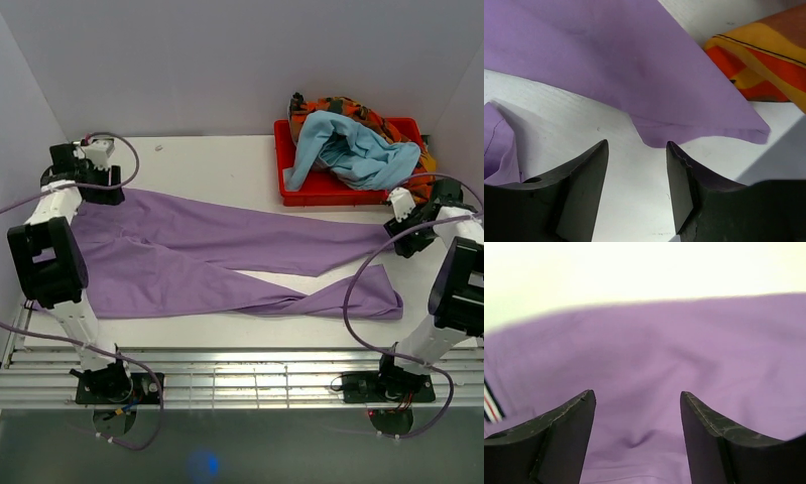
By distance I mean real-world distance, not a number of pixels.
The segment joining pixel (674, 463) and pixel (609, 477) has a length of 2.8 inches.
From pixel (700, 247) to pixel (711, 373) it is 5.0 inches.
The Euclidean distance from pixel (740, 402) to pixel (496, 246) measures 11.5 inches.
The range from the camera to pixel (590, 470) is 9.2 inches.
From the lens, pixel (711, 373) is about 9.3 inches away.
